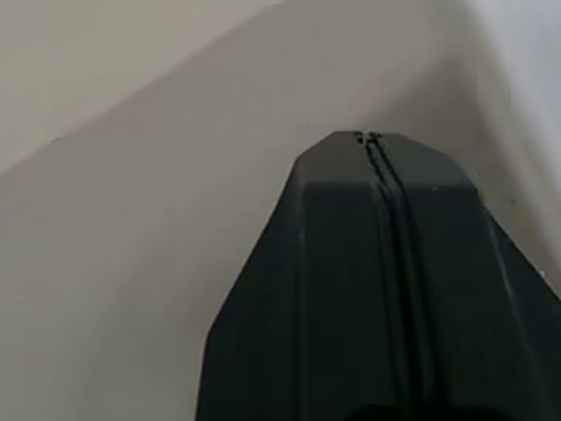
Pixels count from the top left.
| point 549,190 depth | 139 millimeters |
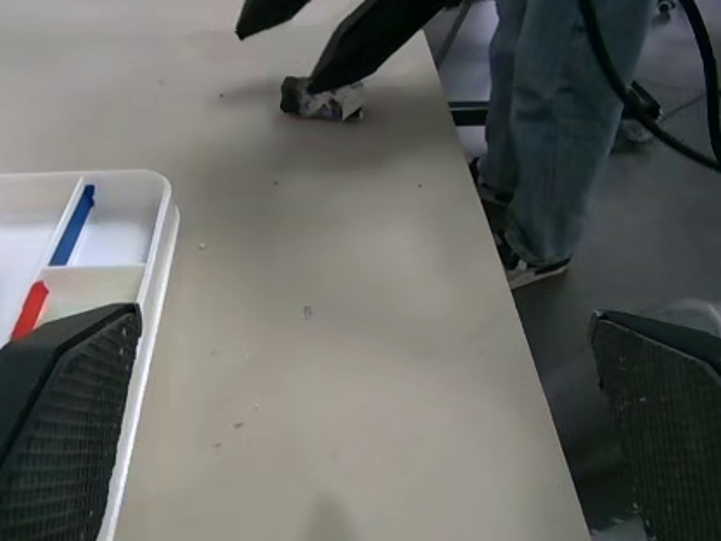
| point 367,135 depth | 312 millimeters |
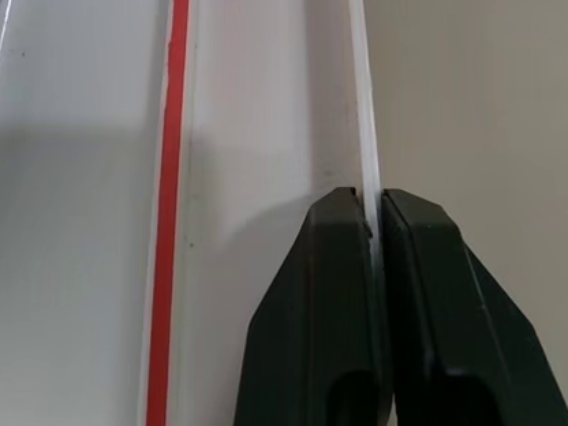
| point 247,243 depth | 107 millimeters |
